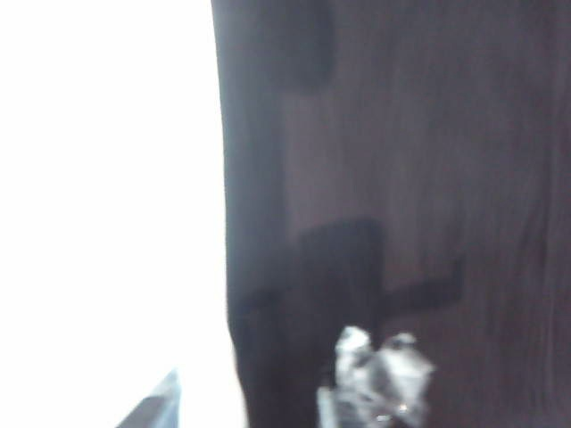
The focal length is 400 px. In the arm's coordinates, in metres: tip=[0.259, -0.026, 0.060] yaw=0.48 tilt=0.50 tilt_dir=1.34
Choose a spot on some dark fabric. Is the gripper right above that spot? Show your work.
Dark fabric: at (397, 144)
Going straight down, the gripper lands at: (227, 322)
Gap right in the image: about 0.059 m
Gap up in the image: about 0.057 m
Image right, in the arm's axes = (cos(yaw), sin(yaw)) = (cos(0.48), sin(0.48)) = (0.887, 0.462)
Image up, in the arm's axes = (-sin(yaw), cos(yaw)) = (-0.462, 0.887)
Move = gap right * image right + gap up * image up = 0.059 * (0.887, 0.462) + 0.057 * (-0.462, 0.887) = (0.026, 0.078) m
Target = tip + move = (0.259, -0.026) + (0.026, 0.078) = (0.285, 0.052) m
Distance to move = sqrt(0.026^2 + 0.078^2) = 0.082 m
Lined up (within 0.02 m)? 0.082 >= 0.02, so no
